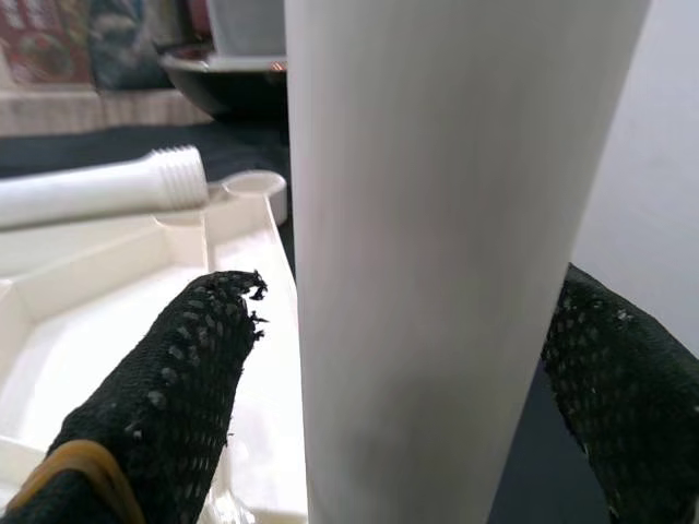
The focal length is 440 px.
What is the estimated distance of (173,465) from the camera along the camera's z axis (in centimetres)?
5.9

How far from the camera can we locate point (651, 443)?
0.203 ft

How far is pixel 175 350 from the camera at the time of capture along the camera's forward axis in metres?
0.067

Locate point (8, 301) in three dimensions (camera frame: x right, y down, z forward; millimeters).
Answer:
(-168, 20, 213)

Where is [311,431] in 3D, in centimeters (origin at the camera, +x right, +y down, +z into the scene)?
(-0.8, 3.3, 8.3)

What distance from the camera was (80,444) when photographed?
53 mm

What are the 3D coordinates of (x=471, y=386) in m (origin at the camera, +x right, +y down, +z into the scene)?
(0.018, 0.019, 0.065)

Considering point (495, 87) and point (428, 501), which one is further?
point (428, 501)

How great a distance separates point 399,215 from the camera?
2.19 inches

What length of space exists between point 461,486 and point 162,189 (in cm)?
25.4

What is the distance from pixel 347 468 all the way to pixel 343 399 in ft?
0.052

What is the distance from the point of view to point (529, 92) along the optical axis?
0.163ft

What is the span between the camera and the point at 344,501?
0.083 m

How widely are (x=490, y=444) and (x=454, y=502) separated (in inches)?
0.57

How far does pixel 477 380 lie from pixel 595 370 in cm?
2.3

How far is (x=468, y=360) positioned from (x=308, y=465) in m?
0.047

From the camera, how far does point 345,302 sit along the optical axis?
6.6 cm

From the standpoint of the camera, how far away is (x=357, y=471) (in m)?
0.078

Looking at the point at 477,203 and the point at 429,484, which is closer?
the point at 477,203

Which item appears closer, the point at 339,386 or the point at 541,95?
the point at 541,95

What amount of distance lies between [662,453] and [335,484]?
5.3 cm
